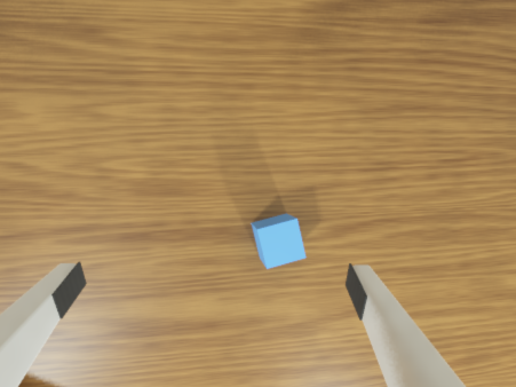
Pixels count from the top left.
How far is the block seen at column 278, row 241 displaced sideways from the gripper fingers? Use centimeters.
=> right 3.5
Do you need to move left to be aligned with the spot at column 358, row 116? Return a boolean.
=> false
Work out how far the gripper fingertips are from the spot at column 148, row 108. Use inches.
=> 7.9
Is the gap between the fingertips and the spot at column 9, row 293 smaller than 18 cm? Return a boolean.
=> false
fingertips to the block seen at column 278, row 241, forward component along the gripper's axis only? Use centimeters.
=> 13.2
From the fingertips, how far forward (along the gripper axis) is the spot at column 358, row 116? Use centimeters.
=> 20.8
